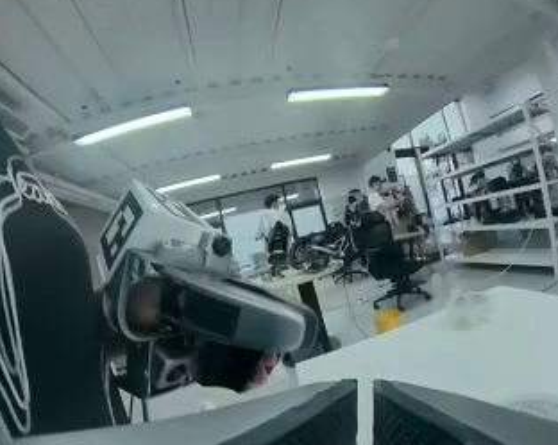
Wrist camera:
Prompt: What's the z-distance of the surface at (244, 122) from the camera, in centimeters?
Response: 348.0 centimeters

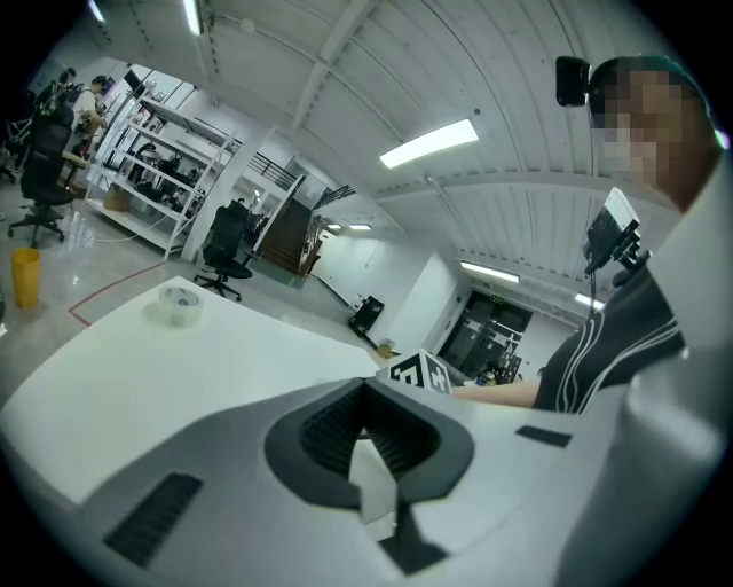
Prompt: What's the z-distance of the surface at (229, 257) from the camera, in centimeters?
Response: 167.0 centimeters

